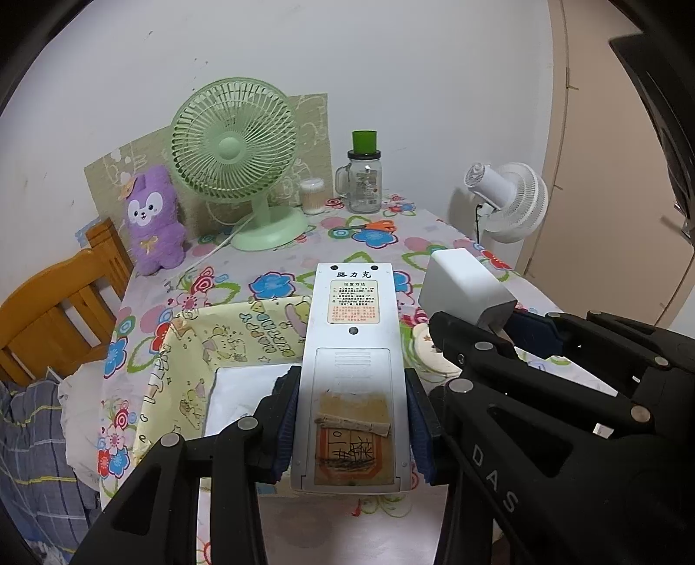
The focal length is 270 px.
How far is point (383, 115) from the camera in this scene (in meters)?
0.567

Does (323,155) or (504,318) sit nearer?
(504,318)

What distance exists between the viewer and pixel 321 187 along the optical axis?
0.556 metres

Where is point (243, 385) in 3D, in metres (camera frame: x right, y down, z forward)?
(-0.115, 0.089, 0.264)

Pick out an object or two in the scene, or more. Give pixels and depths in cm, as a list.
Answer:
- yellow fabric bin (203,347): 25.1 cm
- remote control (352,373): 10.5 cm
- toy (152,221): 39.9 cm

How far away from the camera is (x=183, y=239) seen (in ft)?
1.521

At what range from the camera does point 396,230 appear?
0.512 meters

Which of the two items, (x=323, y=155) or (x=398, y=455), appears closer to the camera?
(x=398, y=455)

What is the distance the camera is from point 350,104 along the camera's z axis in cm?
51.9

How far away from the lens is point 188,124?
27.3 centimetres

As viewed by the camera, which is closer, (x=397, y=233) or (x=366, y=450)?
(x=366, y=450)

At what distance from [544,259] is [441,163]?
818 mm

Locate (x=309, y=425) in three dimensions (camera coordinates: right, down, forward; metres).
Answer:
(-0.015, 0.046, 0.092)

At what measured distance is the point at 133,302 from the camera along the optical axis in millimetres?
391

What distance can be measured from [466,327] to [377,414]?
5.2 centimetres

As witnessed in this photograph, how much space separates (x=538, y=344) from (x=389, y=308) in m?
0.075

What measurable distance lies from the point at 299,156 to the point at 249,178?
258 mm

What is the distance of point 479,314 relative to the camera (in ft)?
0.345
